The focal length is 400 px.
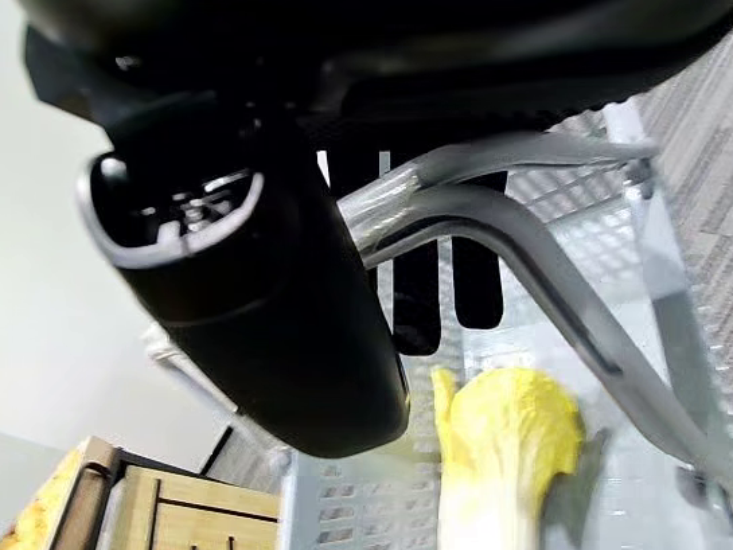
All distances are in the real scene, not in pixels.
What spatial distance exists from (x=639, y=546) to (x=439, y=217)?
304 mm

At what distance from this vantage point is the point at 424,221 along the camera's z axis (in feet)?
0.317

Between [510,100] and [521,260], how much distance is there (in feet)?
0.163

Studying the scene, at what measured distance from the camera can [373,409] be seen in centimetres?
8.9

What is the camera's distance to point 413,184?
0.090m

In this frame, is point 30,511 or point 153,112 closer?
point 153,112

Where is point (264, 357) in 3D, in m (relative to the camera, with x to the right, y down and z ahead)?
(-0.017, 0.014, 0.068)

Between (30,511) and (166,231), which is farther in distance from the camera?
(30,511)

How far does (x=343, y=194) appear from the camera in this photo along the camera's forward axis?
0.106 metres

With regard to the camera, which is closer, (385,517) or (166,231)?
(166,231)

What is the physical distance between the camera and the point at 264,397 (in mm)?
76

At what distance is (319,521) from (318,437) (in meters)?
0.240

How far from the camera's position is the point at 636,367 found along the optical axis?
11.9cm

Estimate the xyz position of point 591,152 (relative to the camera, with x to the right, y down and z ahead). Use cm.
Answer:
(7.0, -3.8, 12.2)

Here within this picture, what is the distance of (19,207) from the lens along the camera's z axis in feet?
4.686

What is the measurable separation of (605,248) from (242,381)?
338mm

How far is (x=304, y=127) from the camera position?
0.208 feet
